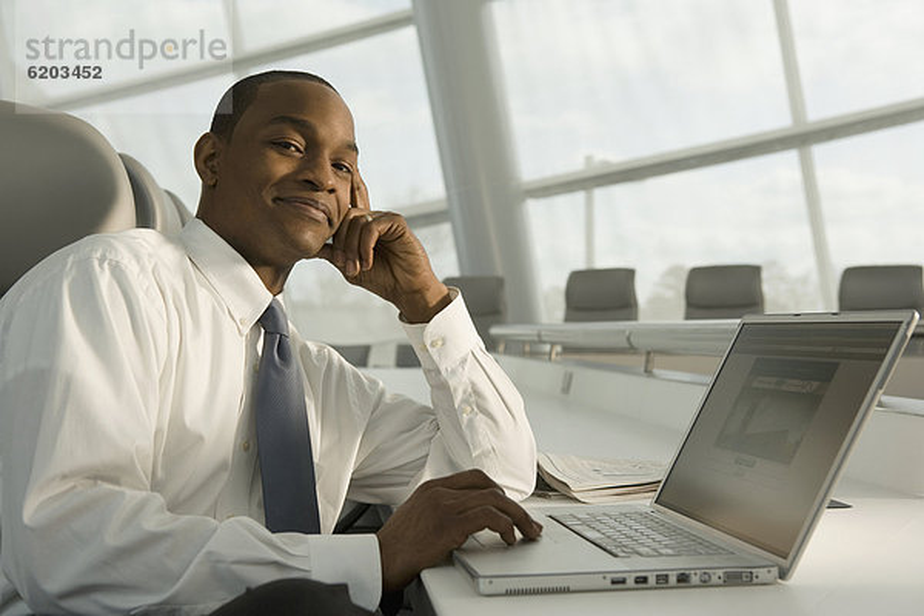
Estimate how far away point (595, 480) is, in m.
1.443
